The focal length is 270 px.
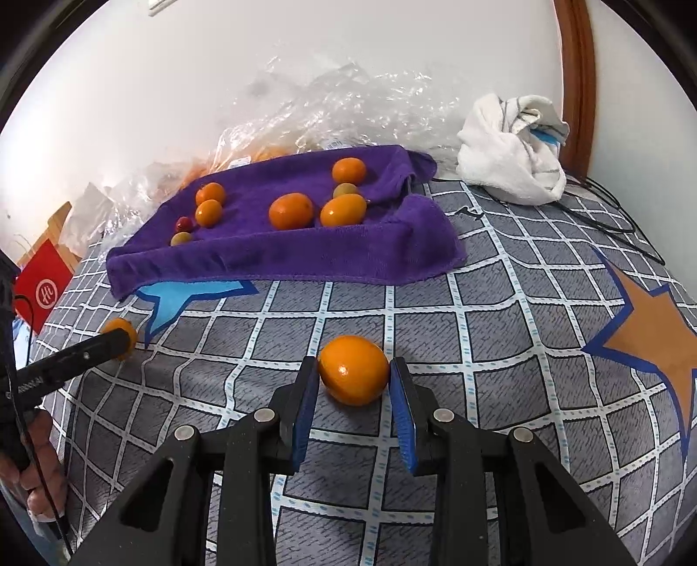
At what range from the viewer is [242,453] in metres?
0.06

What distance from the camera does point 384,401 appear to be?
123 mm

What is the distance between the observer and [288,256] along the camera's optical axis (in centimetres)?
18.6

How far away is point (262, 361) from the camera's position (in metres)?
0.15

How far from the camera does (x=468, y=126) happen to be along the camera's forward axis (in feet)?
0.89

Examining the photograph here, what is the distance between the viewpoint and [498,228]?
0.20 metres

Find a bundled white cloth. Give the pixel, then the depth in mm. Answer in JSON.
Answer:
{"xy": [514, 148], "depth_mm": 200}

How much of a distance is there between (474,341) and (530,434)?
0.256ft

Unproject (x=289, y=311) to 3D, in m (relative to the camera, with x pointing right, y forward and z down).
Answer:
(-0.043, 0.176, 0.010)

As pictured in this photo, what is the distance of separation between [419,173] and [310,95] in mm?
262

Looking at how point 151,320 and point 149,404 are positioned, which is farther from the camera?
point 151,320

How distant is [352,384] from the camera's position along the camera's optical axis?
10.6 centimetres

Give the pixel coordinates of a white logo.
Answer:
[42, 290]

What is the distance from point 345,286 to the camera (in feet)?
0.60

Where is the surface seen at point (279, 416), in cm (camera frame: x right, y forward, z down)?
(-2.4, 7.8, 3.9)

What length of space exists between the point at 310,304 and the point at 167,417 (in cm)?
12.3

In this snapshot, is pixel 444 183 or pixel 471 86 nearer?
pixel 444 183

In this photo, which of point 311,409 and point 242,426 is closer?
point 242,426

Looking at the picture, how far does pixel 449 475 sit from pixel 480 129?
0.32 metres
